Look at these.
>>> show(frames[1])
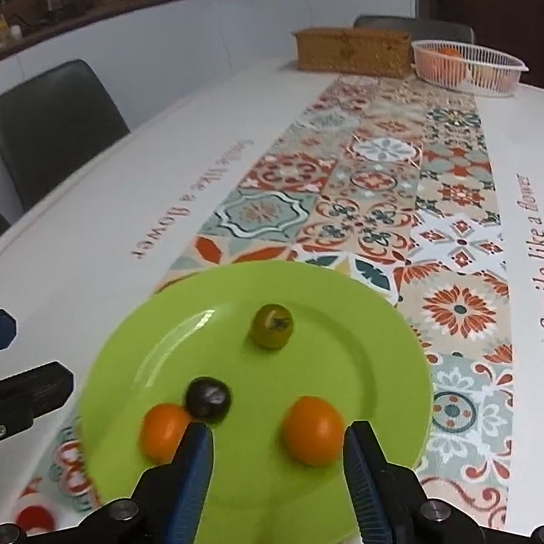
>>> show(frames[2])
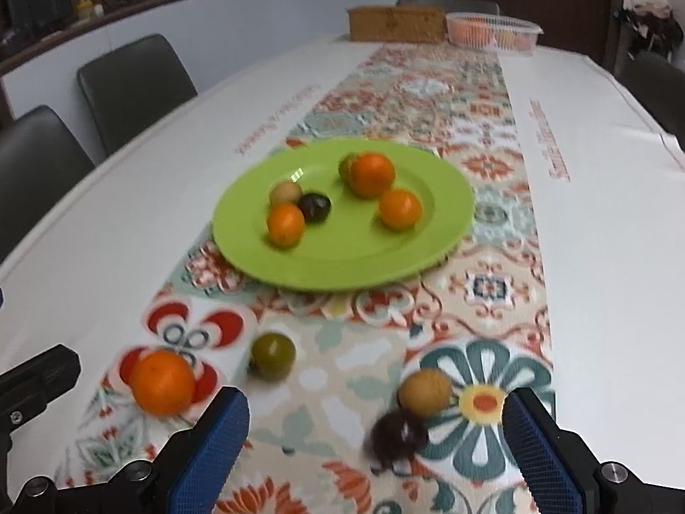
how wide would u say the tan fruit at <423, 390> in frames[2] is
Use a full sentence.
A grasp on the tan fruit at <423, 390> in frames[2] requires a jaw opening of about 2.7 cm.
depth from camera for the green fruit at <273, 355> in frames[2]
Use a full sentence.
Looking through the camera, the green fruit at <273, 355> in frames[2] is about 20.8 cm away.
